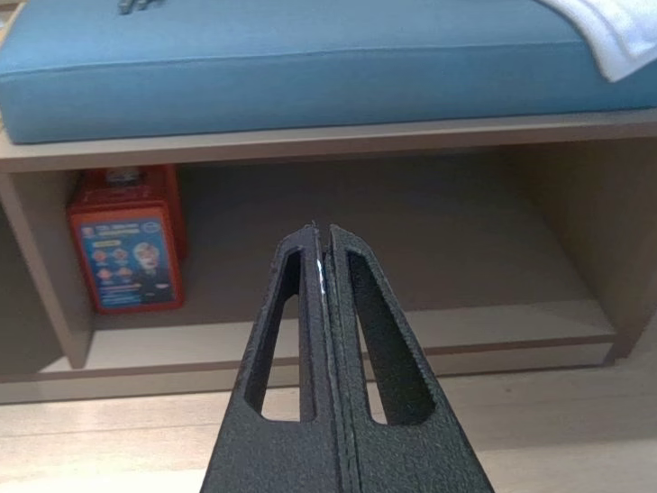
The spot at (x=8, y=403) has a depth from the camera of 821 mm.
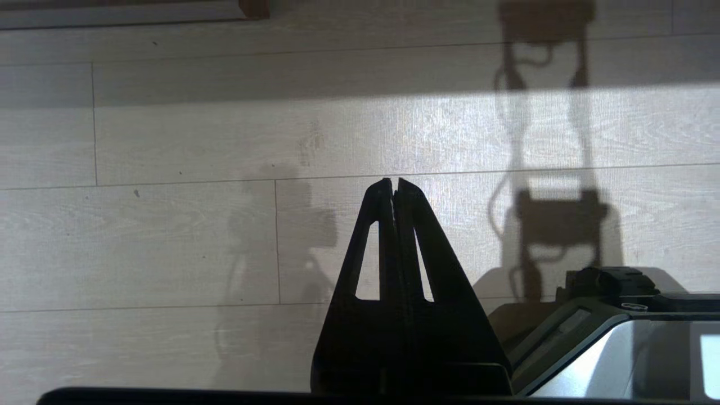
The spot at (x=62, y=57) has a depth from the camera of 572 mm.
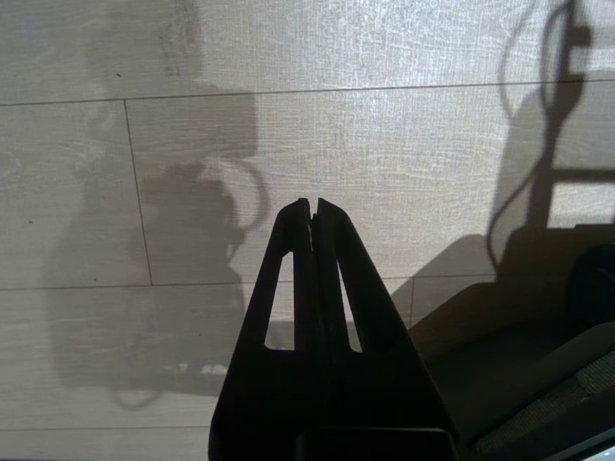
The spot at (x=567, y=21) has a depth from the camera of 417 mm.
